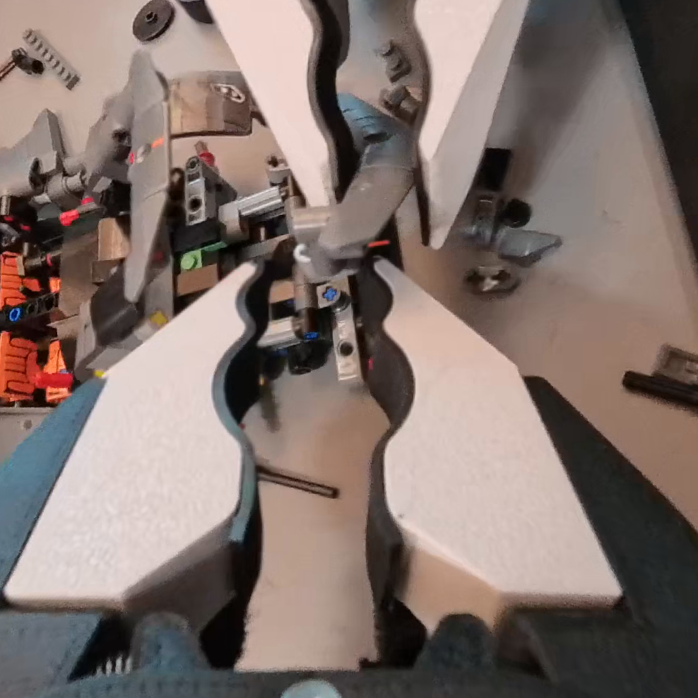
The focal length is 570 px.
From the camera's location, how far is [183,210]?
0.167 meters

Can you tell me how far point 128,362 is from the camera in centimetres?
9.5

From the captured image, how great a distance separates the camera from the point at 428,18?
108 millimetres

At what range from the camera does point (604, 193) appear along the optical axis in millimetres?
169

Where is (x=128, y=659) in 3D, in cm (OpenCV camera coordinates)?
(-2.5, 3.4, 6.4)

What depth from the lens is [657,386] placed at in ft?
0.488

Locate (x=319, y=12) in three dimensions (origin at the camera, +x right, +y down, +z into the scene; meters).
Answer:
(-0.006, -0.070, 0.114)

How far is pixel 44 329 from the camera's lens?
0.628 feet

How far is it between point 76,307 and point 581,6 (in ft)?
0.623

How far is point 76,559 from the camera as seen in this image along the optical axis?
6.6 cm

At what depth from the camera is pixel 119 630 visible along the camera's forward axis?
0.063 m

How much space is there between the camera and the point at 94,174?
167 millimetres

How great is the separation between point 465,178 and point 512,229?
0.185 feet

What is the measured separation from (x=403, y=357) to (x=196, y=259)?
0.088 m

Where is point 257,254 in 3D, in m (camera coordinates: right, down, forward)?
(-0.029, -0.030, 0.174)
